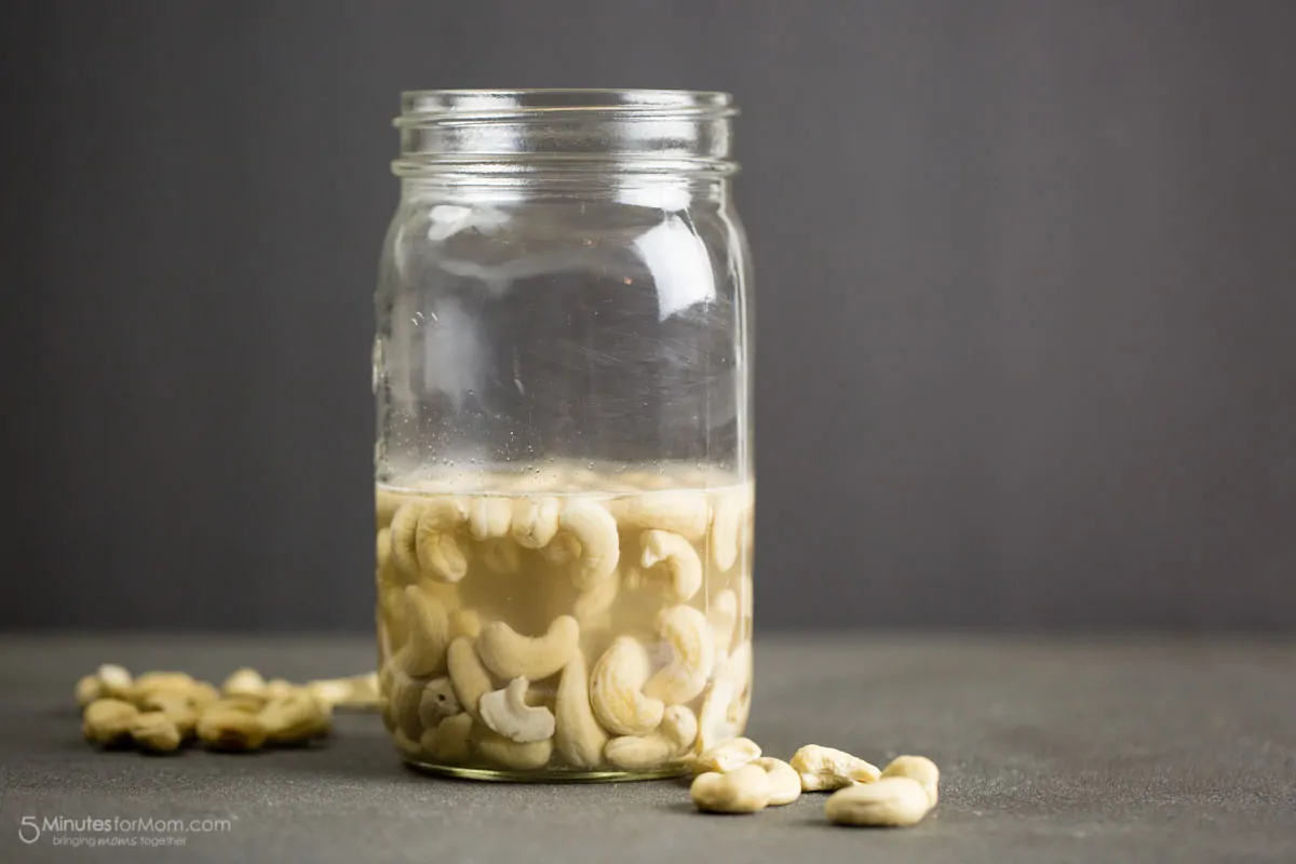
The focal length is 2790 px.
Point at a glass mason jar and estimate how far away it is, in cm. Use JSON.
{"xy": [565, 436], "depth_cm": 69.7}
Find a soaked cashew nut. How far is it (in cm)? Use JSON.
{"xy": [577, 718], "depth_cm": 67.8}
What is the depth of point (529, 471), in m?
0.696
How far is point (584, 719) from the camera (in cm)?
67.9
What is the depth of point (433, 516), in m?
0.687
